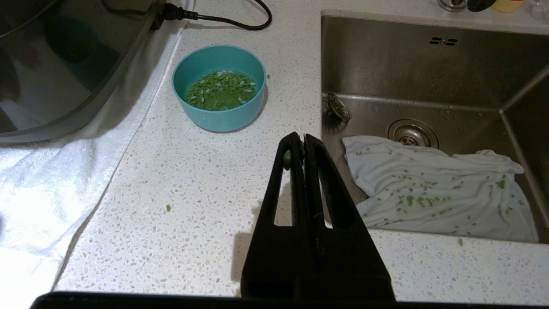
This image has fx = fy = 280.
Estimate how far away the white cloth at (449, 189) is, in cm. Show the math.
True size ≈ 31.4 cm
Opposite edges: (354, 180), (524, 196)
Size in pixels = √((524 − 354)² + (196 − 180)²) = 171 px
Depth = focal length × true size ÷ size in pixels = 280 × 31.4 ÷ 171 = 51.4 cm
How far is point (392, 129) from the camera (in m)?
0.564
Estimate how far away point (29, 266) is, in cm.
24.6
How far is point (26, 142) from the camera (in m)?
0.264
